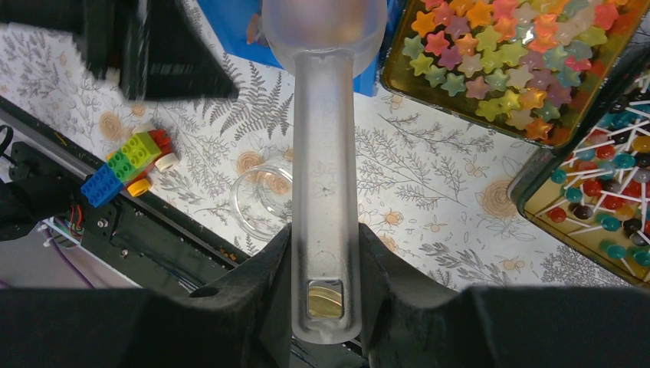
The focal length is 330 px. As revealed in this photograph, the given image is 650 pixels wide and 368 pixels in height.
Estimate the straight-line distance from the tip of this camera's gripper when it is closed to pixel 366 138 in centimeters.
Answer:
23.6

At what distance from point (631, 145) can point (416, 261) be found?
0.758 feet

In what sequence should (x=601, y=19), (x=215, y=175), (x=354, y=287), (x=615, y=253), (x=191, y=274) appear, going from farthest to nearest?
(x=191, y=274)
(x=215, y=175)
(x=615, y=253)
(x=601, y=19)
(x=354, y=287)

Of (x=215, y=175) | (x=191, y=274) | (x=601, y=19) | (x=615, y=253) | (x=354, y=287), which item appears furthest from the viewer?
(x=191, y=274)

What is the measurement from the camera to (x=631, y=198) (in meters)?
0.298

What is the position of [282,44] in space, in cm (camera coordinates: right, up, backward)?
(-1.9, 6.0, -13.7)

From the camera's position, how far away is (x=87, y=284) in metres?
0.538

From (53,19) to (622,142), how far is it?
0.433 meters

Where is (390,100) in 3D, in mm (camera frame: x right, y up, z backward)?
(66, 93, -351)

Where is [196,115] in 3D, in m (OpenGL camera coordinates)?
(-0.165, 0.091, -0.415)

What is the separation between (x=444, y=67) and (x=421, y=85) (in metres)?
0.026

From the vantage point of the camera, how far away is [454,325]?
3.5 cm

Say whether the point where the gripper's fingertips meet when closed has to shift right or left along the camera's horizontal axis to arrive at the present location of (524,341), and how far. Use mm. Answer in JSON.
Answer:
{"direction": "right", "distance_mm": 19}

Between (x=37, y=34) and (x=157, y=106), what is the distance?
20.1cm

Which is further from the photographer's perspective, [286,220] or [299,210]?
[286,220]

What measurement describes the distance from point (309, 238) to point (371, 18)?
0.304 ft

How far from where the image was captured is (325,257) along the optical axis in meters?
0.121

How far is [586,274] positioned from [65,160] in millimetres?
698

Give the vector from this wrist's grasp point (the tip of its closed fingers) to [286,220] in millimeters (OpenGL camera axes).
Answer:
(-52, -23, -273)

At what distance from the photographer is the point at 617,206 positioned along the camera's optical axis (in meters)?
0.308

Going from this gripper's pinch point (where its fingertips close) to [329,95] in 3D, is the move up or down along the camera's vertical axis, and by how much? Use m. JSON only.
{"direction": "up", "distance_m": 0.055}

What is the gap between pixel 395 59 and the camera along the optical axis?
0.334 m

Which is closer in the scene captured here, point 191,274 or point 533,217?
point 533,217

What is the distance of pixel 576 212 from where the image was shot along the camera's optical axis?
0.322 meters

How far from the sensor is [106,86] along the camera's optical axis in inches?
17.27

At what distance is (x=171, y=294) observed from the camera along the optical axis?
501 mm

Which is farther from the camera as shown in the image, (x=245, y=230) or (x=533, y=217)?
(x=245, y=230)
